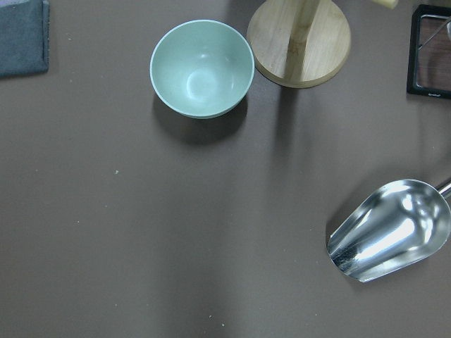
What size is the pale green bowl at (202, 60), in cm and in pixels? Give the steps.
Physical size ≈ 13.2 cm
Edge pixels: (156, 45), (246, 90)
Apparent size = √((246 - 156)² + (90 - 45)²) = 101 px
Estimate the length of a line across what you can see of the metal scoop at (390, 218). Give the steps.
Physical size ≈ 9.7 cm
Edge pixels: (377, 189), (410, 263)
Apparent size = √((410 - 377)² + (263 - 189)²) = 81 px
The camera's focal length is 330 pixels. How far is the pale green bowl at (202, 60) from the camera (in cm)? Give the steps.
Depth = focal length × physical size / apparent size = 330 × 13.2 / 101 = 43.1 cm
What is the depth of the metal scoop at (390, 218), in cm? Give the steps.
Depth = focal length × physical size / apparent size = 330 × 9.7 / 81 = 39.5 cm
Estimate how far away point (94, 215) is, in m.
0.443
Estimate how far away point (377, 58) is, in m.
0.470
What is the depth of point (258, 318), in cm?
41.2
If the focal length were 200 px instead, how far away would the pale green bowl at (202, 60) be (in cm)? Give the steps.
Depth = focal length × physical size / apparent size = 200 × 13.2 / 101 = 26.1 cm
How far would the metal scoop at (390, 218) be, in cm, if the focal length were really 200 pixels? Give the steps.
Depth = focal length × physical size / apparent size = 200 × 9.7 / 81 = 24.0 cm
